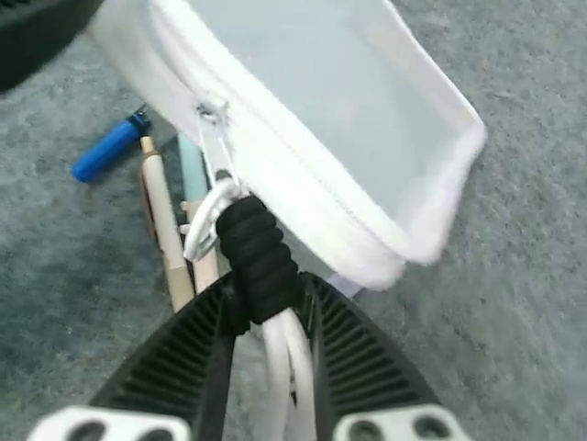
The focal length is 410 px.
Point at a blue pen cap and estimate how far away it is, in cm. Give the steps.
Location: (108, 150)
Opposite edges: (76, 177), (145, 117)
Span in pixels = √((145 − 76)² + (177 − 117)²) = 91 px
Actual span ≈ 5.0 cm
Distance from the camera = focal length × actual span / span in pixels = 410 × 5.0 / 91 = 22.5 cm
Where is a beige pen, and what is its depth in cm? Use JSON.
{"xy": [168, 241], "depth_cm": 21.6}
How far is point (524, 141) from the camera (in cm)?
28.1
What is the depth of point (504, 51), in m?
0.302
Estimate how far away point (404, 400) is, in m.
0.083
